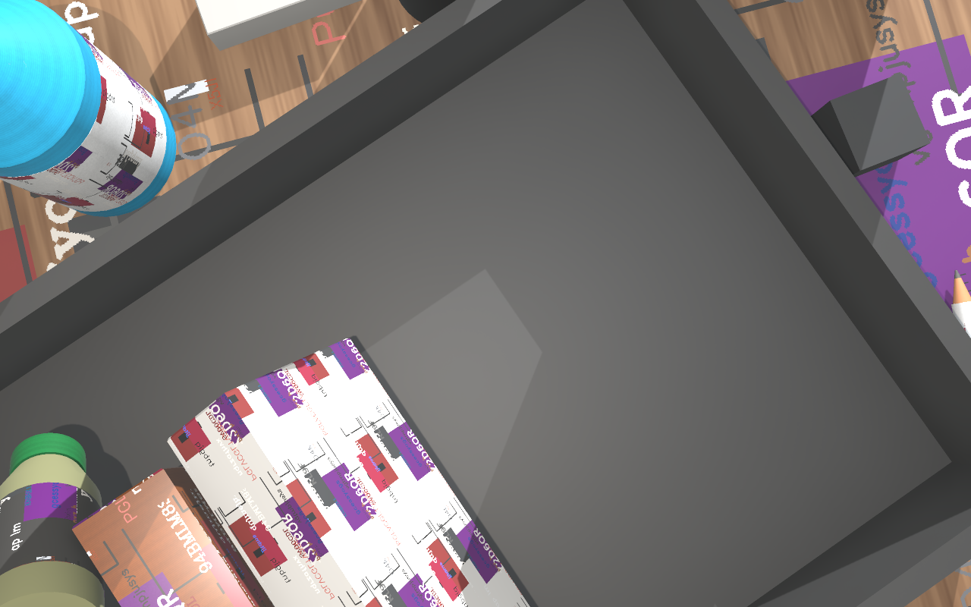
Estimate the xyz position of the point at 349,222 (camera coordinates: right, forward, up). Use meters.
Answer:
(-0.065, 0.466, 0.039)

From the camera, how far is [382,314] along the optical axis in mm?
463

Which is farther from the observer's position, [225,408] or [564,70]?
[564,70]

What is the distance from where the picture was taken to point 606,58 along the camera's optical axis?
473mm

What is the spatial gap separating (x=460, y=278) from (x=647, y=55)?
0.141m

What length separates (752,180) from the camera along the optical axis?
0.467 meters

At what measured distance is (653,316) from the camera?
0.463 meters

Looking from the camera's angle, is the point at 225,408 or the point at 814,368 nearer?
the point at 225,408

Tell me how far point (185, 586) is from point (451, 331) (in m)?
0.165

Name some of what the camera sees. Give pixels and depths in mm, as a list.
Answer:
- block (872, 125): 438 mm

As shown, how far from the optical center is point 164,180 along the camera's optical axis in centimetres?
46.9

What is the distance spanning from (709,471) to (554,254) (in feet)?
0.410

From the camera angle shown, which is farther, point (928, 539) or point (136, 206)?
point (136, 206)

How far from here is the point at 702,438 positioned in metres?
0.458

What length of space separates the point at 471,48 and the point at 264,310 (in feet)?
0.509

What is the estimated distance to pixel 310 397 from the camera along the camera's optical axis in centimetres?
40.0

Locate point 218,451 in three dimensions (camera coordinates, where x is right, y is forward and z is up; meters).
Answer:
(-0.102, 0.372, -0.056)

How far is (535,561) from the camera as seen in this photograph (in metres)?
0.454
